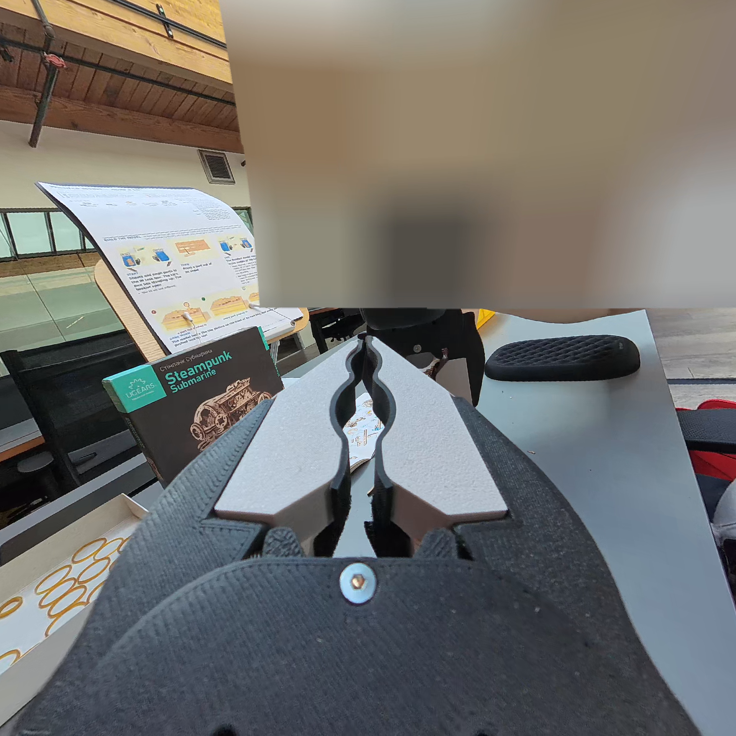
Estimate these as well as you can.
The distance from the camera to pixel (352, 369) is 0.1 m.
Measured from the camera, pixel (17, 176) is 2.9 m away.
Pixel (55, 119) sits 3.1 m from the camera.
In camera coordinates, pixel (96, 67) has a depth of 2.9 m.
